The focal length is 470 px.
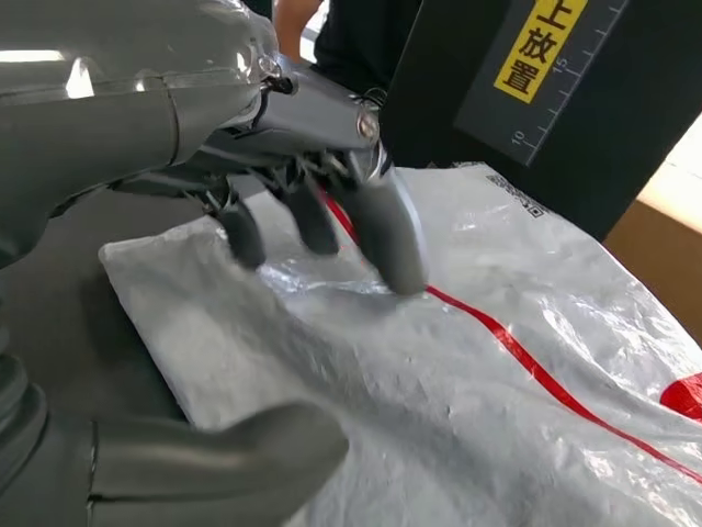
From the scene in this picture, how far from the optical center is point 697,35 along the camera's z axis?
0.655 ft

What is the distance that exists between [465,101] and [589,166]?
7.3 centimetres

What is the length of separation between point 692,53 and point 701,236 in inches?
4.75

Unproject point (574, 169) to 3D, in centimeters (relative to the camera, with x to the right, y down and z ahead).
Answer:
(11.1, -4.7, 23.9)

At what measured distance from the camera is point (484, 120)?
0.26 metres

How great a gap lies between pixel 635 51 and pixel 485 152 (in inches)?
3.14

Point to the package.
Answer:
[484, 384]

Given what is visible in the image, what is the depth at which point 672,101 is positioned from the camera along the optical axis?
0.21 m

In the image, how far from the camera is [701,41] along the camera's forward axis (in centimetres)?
20.0

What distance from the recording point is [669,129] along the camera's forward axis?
21.3cm

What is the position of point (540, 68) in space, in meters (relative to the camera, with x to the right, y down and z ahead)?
(0.094, -0.097, 0.237)

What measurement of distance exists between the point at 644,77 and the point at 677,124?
0.083ft

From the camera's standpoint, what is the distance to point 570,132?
23.6 cm

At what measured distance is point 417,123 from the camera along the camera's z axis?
0.924 ft

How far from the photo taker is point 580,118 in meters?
0.23
